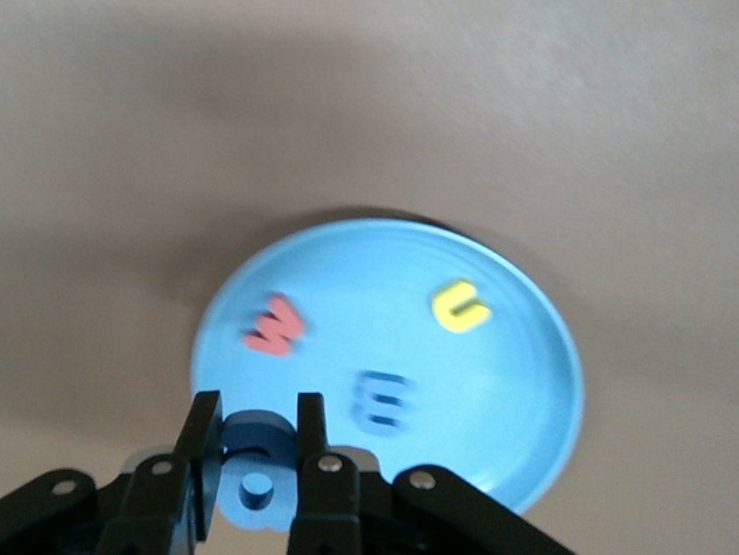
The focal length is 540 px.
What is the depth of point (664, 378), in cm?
27.7
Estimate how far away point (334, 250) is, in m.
0.274
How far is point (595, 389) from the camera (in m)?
0.284
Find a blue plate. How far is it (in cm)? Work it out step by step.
Position in the image: (439, 355)
Edge pixels: (230, 277), (580, 421)
Size in pixels = √((580 − 230)² + (421 − 277)²) = 378 px
True size ≈ 18.7 cm
Depth = focal length × true size / size in pixels = 540 × 18.7 / 378 = 26.7 cm
